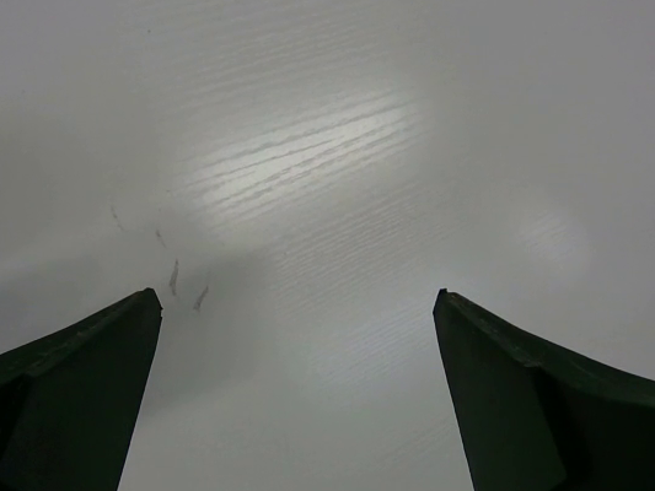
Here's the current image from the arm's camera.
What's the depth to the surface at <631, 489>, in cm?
6.2
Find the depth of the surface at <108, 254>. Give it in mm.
222
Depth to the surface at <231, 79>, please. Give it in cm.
23.4
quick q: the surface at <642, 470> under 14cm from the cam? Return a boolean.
True
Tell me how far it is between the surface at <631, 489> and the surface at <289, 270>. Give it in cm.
20.5
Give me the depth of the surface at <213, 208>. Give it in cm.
23.8
